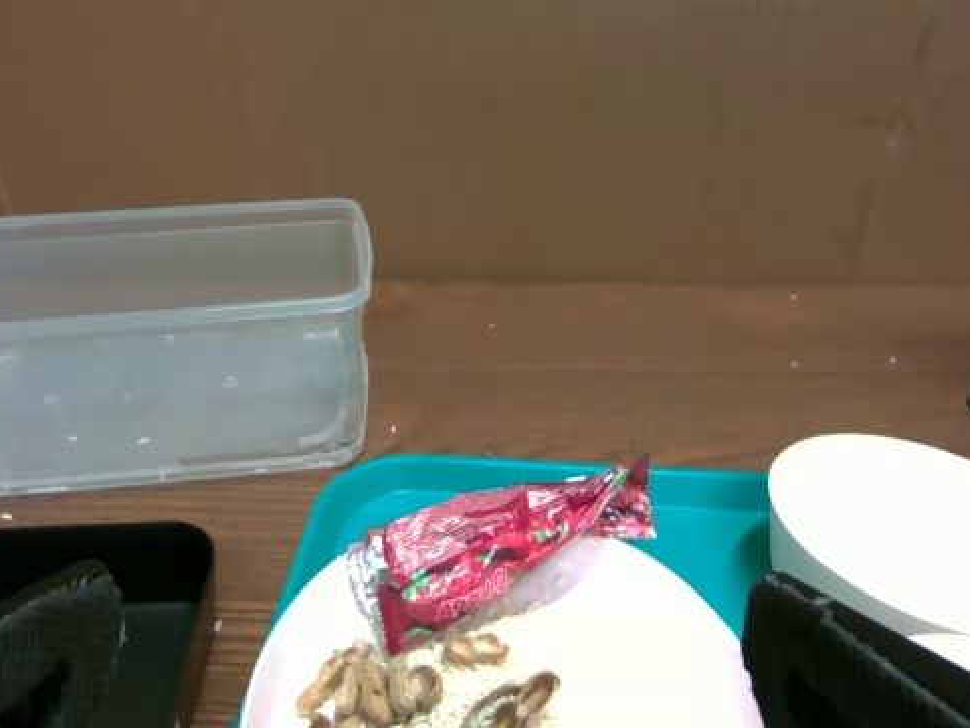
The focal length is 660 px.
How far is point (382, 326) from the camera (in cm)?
53.5
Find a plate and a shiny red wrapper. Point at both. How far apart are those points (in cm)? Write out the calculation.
Plate: pixel (655, 644), depth ≈ 26.7 cm
Shiny red wrapper: pixel (447, 557), depth ≈ 25.3 cm
Offset across the image ≈ 9.4 cm
Depth offset = 26.7 - 25.3 = 1.4 cm
Straight-line distance = √(offset across the image² + depth offset²) = √(9.4² + 1.4²) = 9.5 cm
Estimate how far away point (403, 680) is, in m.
0.24
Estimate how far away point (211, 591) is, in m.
0.27
